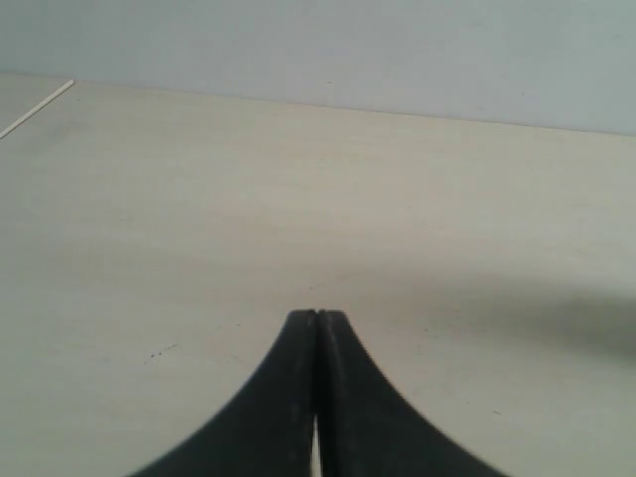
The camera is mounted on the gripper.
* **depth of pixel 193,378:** 30.7 cm
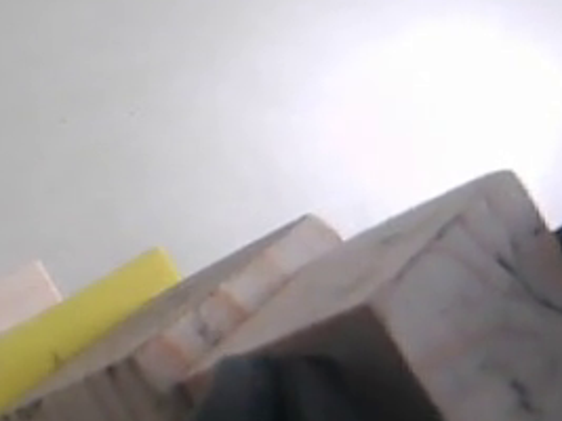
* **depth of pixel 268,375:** 11.0 cm
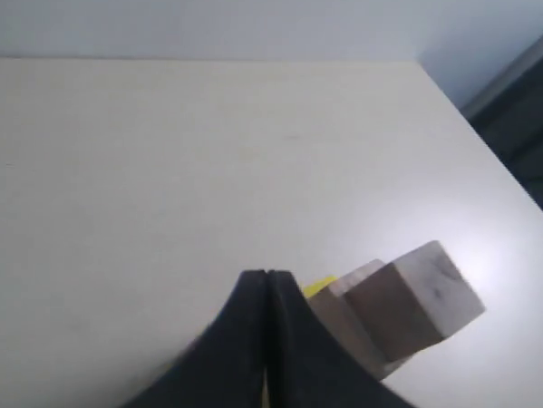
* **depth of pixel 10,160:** 38.9 cm
